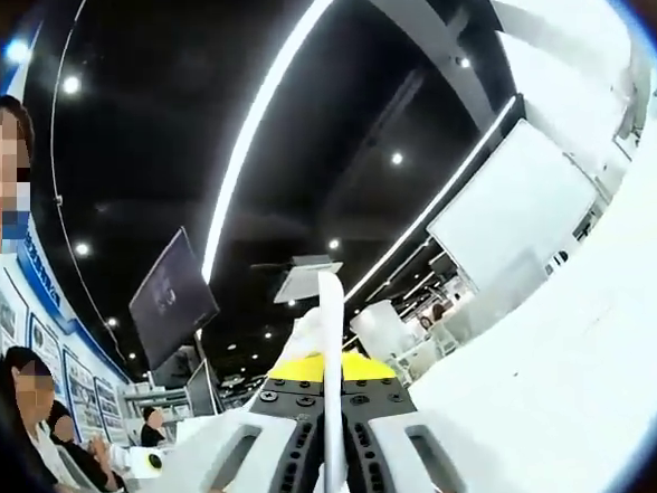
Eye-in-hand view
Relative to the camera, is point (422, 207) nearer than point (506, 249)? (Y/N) N
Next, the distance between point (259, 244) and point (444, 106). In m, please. 3.16 m
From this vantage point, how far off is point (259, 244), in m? 3.03 m
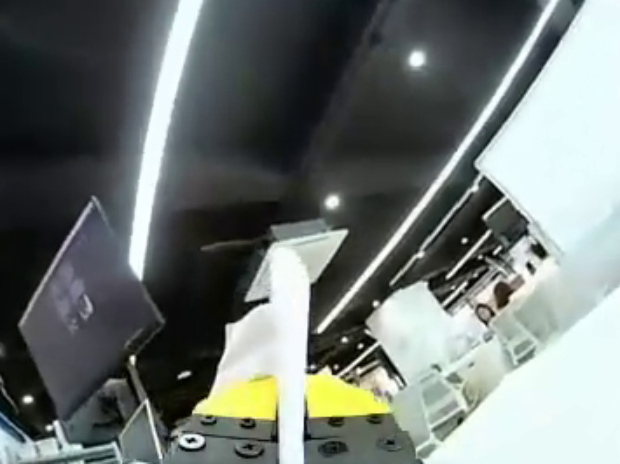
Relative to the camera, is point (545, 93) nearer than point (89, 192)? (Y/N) Y
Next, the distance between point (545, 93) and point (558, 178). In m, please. 0.29 m
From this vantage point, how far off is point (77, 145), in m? 1.97 m
